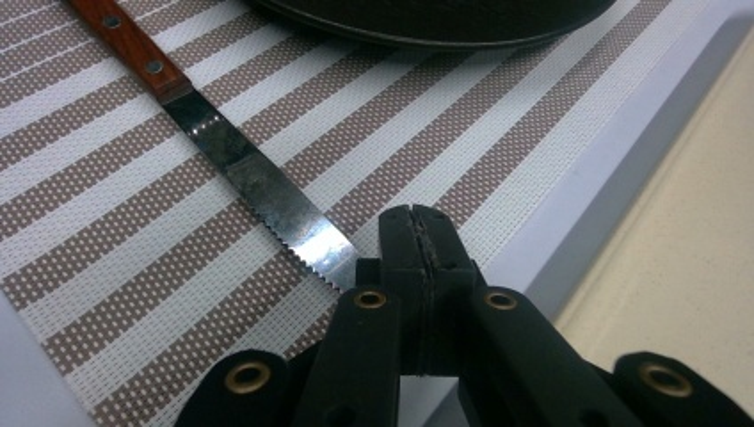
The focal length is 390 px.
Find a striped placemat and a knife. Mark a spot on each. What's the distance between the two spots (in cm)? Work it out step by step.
Striped placemat: at (107, 221), depth ≈ 11.5 cm
Knife: at (240, 168), depth ≈ 12.3 cm
Gap across the image ≈ 4.1 cm
Depth gap = 12.3 - 11.5 = 0.8 cm
Straight-line distance = sqrt(gap across the image^2 + depth gap^2) = sqrt(4.1^2 + 0.8^2) = 4.2 cm
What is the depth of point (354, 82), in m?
0.149
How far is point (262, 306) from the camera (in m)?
0.108
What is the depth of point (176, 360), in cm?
10.0
